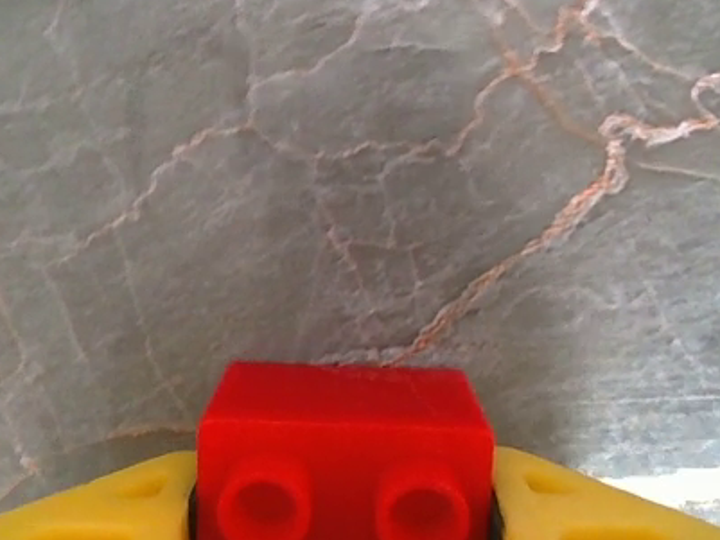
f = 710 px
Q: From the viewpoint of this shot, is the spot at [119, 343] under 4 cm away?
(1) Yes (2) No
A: (2)
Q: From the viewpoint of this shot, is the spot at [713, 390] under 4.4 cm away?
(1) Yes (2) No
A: (2)
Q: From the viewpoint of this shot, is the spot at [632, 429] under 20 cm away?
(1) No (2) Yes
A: (2)
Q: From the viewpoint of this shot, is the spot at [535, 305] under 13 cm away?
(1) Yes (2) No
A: (1)
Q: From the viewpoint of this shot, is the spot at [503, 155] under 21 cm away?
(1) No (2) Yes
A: (2)
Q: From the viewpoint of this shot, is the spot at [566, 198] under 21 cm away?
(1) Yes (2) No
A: (1)
